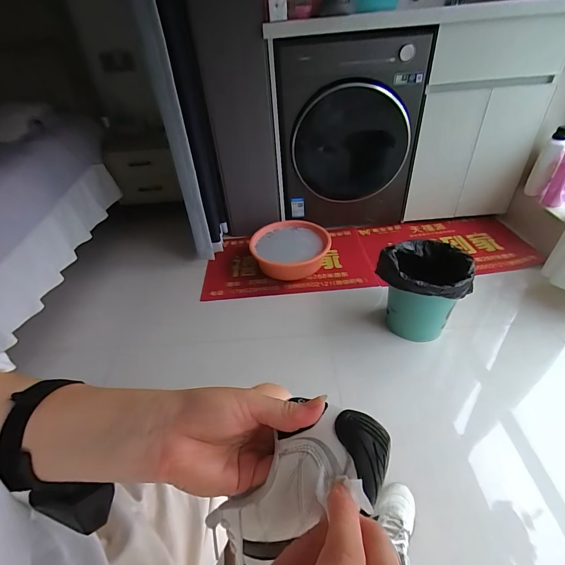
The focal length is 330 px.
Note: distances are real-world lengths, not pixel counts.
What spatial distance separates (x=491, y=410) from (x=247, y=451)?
95.41 inches

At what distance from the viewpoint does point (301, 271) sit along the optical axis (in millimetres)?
1432

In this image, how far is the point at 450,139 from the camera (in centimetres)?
159.0

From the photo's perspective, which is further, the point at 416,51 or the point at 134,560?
the point at 416,51

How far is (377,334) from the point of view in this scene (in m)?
1.262

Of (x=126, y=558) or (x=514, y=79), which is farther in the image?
(x=514, y=79)

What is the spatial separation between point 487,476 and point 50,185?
2.997m

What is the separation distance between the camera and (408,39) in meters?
1.354

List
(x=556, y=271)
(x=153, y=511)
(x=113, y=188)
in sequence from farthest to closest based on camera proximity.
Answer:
(x=113, y=188), (x=556, y=271), (x=153, y=511)

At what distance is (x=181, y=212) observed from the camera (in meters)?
1.907

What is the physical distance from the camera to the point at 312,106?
4.983 ft

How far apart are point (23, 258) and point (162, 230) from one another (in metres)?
0.678

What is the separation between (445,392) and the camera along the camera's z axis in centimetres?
235.1

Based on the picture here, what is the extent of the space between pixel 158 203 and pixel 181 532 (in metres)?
1.769

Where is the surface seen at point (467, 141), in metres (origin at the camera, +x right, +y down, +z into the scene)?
(0.898, -0.683, 1.575)

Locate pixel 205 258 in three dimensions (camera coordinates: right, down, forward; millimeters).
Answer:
(-392, -119, 1647)

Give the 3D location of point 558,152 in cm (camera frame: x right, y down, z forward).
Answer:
(129.5, -61.0, 152.8)

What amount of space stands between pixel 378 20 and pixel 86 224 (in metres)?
1.561

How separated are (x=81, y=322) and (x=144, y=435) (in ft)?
4.479

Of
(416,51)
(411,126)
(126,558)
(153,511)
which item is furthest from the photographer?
(411,126)

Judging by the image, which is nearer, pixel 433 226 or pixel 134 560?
pixel 134 560

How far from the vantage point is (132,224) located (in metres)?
1.825

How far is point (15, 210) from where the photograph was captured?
142.9 cm
